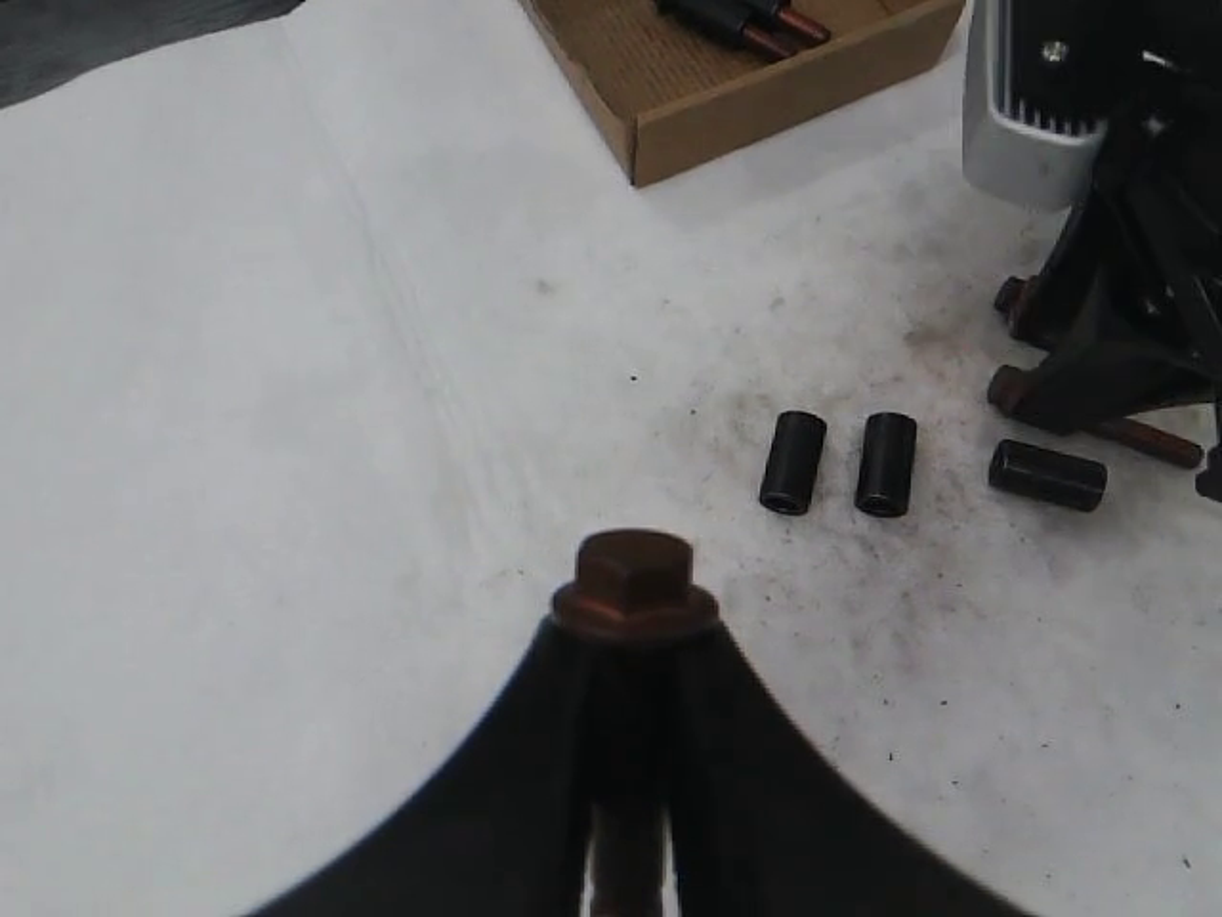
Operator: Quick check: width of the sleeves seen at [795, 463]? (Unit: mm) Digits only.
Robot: 16
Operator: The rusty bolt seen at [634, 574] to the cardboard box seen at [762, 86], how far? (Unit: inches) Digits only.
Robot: 12.4
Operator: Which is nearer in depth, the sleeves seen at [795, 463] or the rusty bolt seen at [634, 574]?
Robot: rusty bolt
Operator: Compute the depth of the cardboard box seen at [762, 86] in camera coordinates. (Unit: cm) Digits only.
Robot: 37.8
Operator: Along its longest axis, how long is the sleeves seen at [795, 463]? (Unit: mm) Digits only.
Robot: 36
